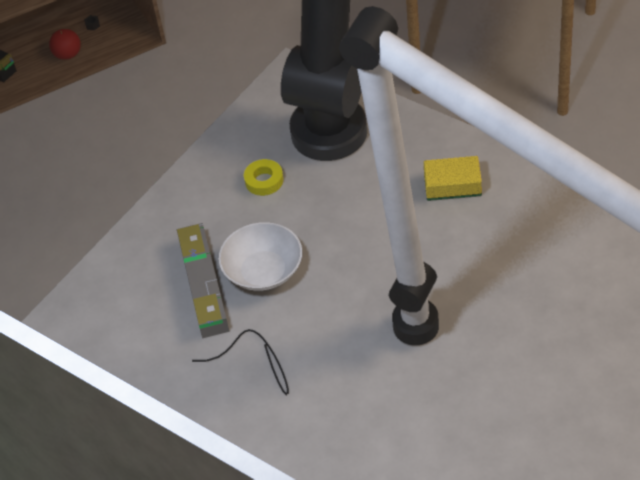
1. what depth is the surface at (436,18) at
3.99 m
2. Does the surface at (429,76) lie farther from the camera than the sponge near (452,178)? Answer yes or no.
no
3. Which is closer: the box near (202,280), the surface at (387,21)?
the surface at (387,21)
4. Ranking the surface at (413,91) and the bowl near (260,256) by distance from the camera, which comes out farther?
the surface at (413,91)
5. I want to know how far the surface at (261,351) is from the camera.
2.20 m
